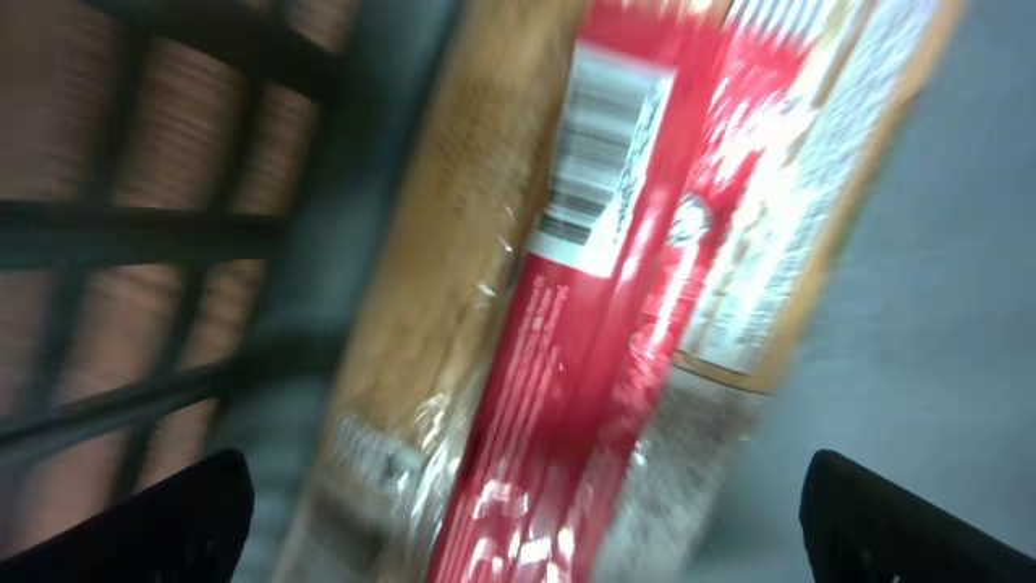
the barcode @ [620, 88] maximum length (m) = 0.034
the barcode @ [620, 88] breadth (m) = 0.014
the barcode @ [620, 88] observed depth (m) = 0.084
